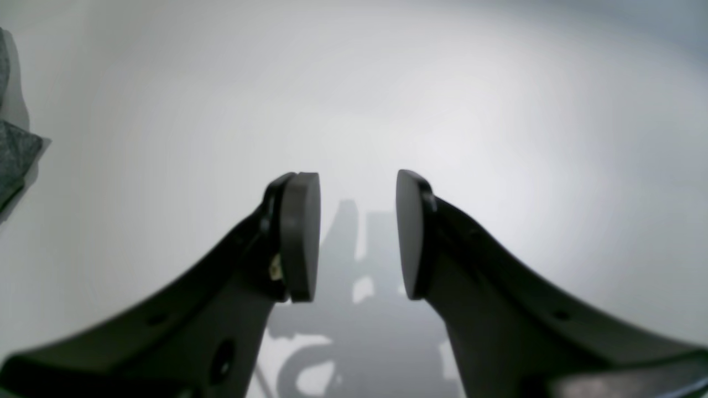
Tell me the distance between the camera and the spot at pixel column 676, row 310. Tell me briefly.
It's about 22.4cm away.
What's the distance from my viewpoint to the spot at pixel column 214, row 58? Tell me briefly.
Around 27.5cm.
camera to the spot at pixel column 416, row 294 distance pls
Tell me briefly.
Maybe 9.6cm.
